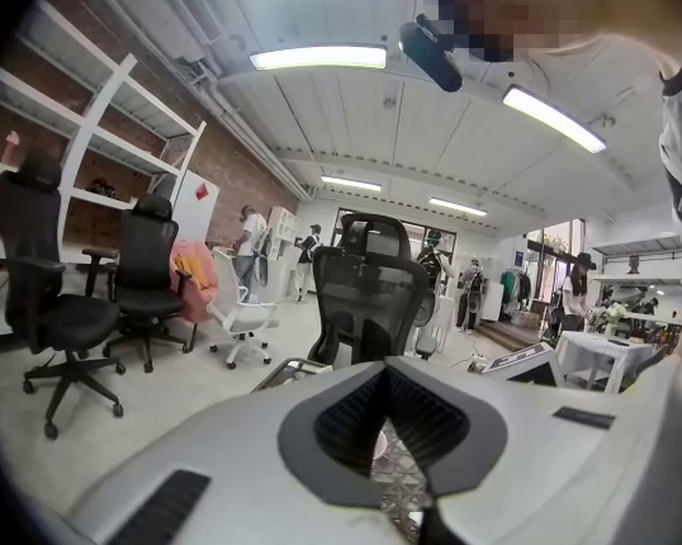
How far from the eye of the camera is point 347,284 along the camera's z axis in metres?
0.750

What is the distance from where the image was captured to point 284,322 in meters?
2.408

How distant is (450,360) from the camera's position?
6.302 feet

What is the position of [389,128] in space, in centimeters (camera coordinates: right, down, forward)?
(55.6, -184.4, 202.7)

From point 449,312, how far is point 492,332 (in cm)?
169.9

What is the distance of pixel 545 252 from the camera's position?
9.714 ft

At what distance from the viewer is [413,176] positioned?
2790 mm

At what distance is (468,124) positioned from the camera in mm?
1478

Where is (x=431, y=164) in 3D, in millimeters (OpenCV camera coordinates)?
(1339, -1688, 2470)

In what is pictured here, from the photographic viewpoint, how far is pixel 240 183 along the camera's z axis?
2.786 meters

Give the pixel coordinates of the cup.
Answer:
(378, 446)

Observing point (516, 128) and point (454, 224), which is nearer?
point (516, 128)

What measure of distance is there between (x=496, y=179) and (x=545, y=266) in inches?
115.24

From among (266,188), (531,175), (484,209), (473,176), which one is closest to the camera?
(531,175)

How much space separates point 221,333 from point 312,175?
11.302 ft

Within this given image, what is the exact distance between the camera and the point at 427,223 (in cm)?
387.9

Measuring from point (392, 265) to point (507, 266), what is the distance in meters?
4.670

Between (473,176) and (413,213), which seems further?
(413,213)
